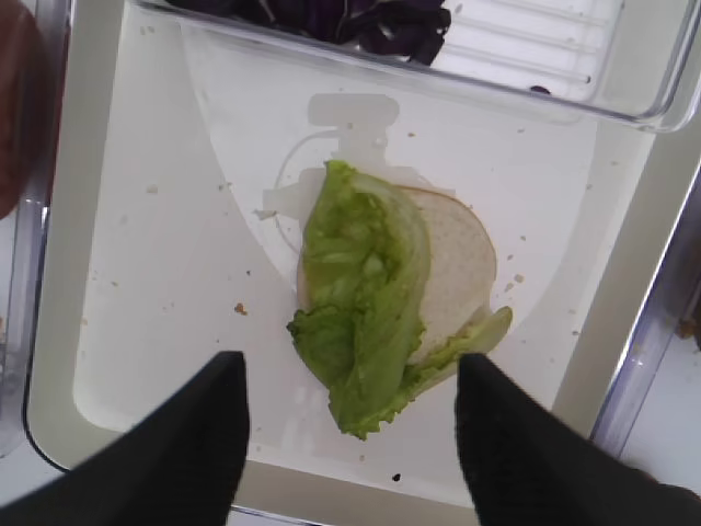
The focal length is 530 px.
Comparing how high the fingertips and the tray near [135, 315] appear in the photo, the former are lower.
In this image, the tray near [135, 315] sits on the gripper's left.
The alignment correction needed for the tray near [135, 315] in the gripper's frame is 0.103 meters to the left and 0.050 meters down.
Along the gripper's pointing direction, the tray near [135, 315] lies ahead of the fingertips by 0.128 meters.
